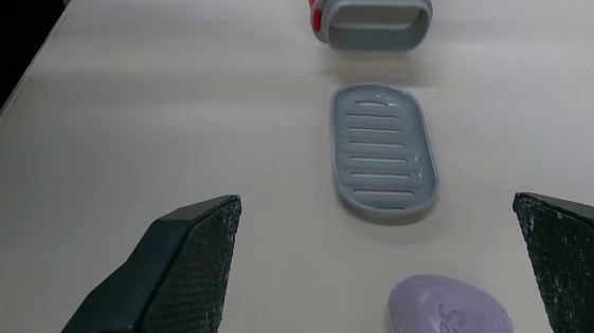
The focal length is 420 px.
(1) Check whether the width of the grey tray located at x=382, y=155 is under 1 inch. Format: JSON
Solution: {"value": false}
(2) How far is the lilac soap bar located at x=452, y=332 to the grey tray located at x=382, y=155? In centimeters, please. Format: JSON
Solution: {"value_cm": 10.7}
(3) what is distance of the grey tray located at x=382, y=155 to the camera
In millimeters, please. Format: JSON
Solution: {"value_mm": 227}
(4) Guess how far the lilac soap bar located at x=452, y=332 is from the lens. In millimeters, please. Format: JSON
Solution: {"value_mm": 145}
